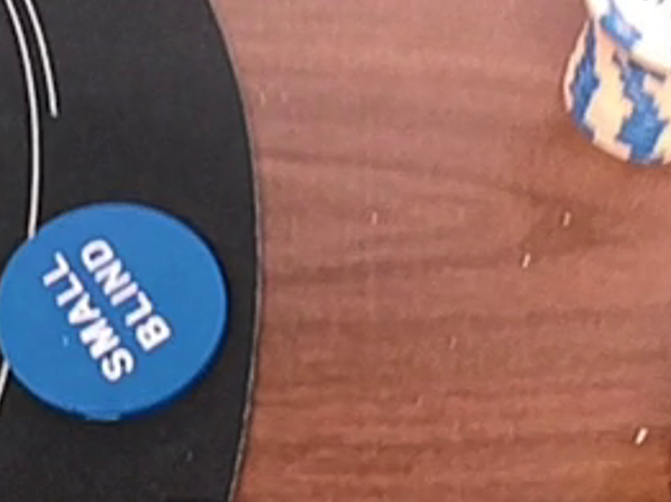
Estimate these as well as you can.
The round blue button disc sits 0.179m from the camera.
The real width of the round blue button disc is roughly 0.049m.
